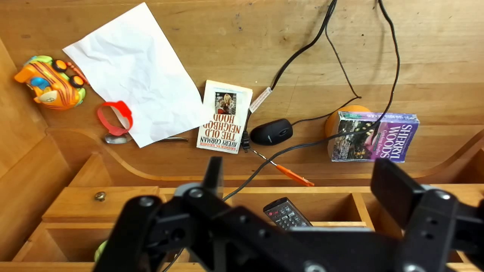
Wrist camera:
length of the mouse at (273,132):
10.6 centimetres.
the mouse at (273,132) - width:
5.7 centimetres.
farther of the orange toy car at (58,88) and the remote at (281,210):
The orange toy car.
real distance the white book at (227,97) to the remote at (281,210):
28.3 centimetres.
